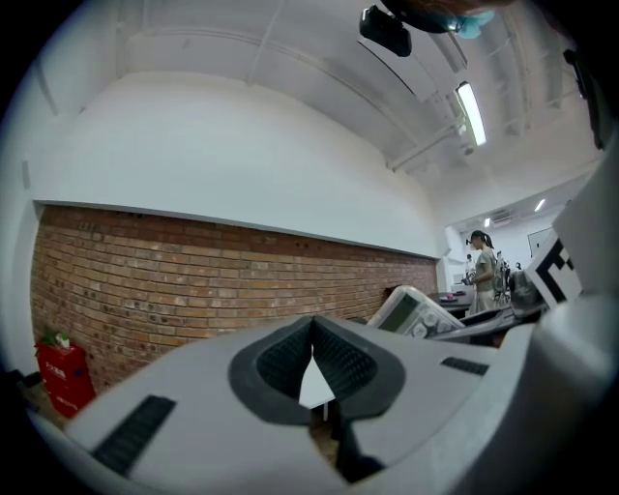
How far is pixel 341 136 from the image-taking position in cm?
145.7

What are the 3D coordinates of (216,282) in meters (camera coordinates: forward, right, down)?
(0.734, -0.529, 0.205)

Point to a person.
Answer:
(482, 271)

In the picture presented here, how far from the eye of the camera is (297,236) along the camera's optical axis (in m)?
1.053

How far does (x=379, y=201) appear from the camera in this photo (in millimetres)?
1498

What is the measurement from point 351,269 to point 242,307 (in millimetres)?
908

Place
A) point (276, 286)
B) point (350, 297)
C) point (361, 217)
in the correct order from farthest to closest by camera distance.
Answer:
point (361, 217) → point (350, 297) → point (276, 286)

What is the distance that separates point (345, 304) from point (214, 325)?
37.31 inches

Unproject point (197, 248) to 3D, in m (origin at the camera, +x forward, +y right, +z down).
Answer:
(0.720, -0.641, 0.013)

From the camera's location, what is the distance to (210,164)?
70.8cm

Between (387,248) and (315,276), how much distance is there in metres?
0.889

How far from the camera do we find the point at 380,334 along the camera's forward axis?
0.245ft

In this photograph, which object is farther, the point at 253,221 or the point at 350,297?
the point at 350,297

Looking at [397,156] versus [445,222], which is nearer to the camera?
[397,156]

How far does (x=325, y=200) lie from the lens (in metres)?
1.087

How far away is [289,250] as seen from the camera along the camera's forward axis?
1000 mm

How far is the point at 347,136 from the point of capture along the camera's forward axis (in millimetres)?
1527

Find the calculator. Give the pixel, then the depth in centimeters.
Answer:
(415, 312), 14.8 centimeters

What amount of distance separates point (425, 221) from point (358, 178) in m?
1.808
